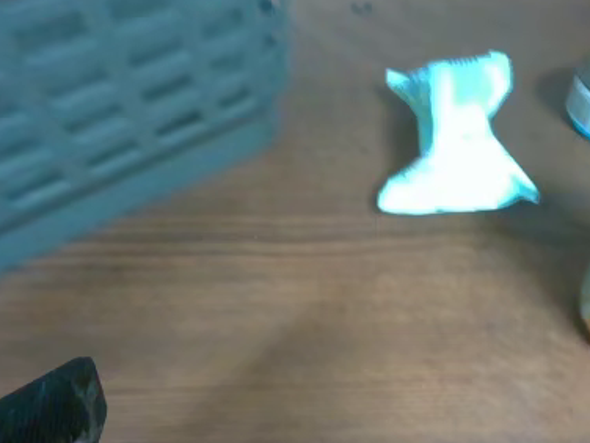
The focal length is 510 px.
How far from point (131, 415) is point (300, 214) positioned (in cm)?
13.0

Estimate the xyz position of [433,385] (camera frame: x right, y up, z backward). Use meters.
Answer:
(0.062, -0.073, -0.224)

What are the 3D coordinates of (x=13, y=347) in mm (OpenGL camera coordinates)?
(-131, -59, -263)

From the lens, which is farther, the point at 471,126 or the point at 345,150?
the point at 345,150

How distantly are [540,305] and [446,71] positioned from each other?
14.4 centimetres

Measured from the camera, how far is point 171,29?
241 millimetres

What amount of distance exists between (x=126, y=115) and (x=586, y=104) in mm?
272

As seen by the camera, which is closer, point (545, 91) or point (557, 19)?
point (545, 91)

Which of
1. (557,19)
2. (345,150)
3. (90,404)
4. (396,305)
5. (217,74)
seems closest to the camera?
(90,404)

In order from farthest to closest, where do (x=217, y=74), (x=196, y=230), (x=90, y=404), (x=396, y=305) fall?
(x=196, y=230) → (x=217, y=74) → (x=396, y=305) → (x=90, y=404)

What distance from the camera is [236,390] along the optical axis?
236 mm

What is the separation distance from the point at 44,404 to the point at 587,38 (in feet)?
1.467

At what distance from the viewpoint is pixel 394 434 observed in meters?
0.213

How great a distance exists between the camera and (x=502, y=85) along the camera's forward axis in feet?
1.022

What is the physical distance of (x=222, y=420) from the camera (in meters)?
0.228

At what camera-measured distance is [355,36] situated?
41.6 centimetres

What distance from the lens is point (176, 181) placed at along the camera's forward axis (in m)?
0.315

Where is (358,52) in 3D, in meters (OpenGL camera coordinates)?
(0.051, 0.135, -0.399)

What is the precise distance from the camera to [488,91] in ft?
0.998

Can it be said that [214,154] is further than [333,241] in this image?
Yes

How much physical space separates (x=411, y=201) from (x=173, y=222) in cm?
13.6

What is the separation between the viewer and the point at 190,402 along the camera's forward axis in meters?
0.234
